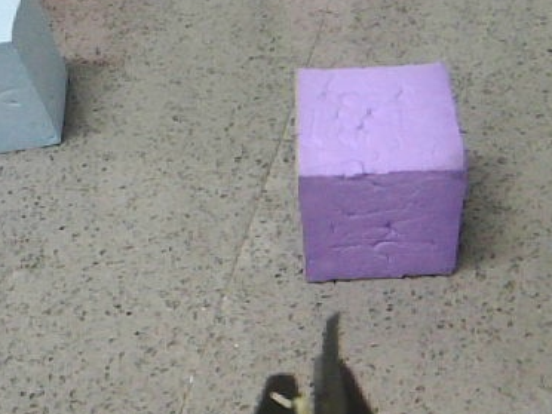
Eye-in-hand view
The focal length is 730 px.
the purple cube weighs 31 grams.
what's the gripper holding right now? nothing
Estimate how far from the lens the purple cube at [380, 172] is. 246 mm
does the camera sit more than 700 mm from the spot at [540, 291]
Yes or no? no
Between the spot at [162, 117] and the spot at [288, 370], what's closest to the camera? the spot at [288, 370]
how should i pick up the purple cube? grip it gently on two opposite sides so you don't add more dents if it's soft.
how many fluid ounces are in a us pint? 16 fluid ounces
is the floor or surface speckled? yes, it's speckled
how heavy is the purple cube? 31 grams
